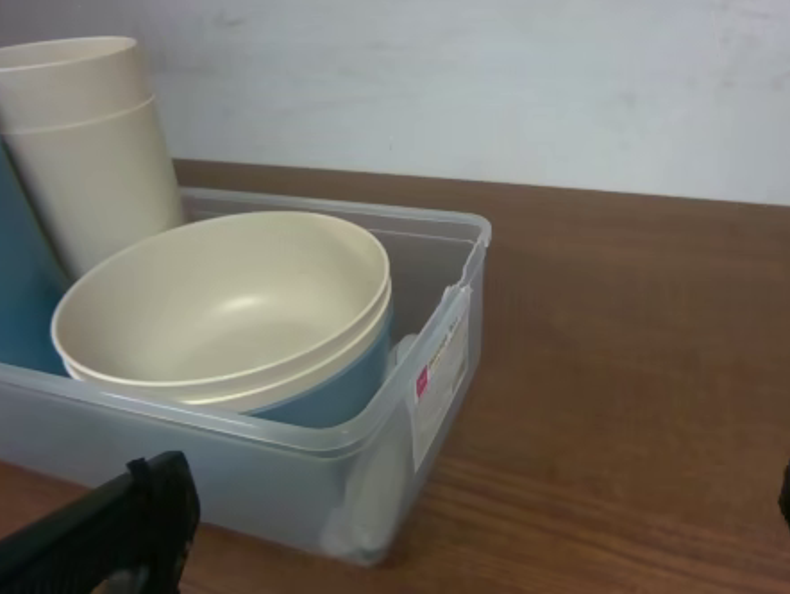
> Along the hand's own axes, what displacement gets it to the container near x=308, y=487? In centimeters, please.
6.7 left / 10.2 down / 10.0 forward
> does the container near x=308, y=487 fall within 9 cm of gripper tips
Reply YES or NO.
NO
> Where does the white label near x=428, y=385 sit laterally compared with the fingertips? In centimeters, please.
2.3 left
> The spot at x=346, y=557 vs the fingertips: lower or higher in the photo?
lower
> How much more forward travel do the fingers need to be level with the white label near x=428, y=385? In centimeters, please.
15.2
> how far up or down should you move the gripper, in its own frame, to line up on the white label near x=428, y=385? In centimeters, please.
9.0 down
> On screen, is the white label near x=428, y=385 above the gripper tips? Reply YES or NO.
YES
